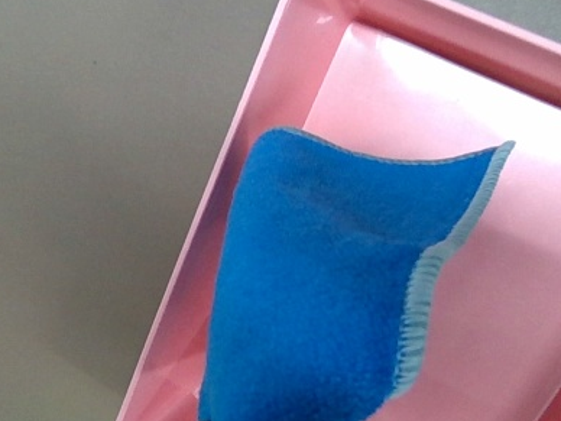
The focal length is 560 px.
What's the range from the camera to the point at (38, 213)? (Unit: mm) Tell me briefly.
Depth: 452 millimetres.
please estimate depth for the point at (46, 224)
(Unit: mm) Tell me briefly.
The point at (46, 224) sits about 451 millimetres away.
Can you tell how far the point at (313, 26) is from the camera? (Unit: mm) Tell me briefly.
Close to 308 millimetres.
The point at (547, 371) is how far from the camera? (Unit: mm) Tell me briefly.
Close to 352 millimetres.
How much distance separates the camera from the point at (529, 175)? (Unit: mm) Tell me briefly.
That's 339 millimetres.
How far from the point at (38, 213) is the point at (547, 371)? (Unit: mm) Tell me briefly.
Roughly 394 millimetres in a straight line.
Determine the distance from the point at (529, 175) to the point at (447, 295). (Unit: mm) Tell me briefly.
That's roughly 89 millimetres.
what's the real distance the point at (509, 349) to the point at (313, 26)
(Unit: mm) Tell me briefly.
233 millimetres
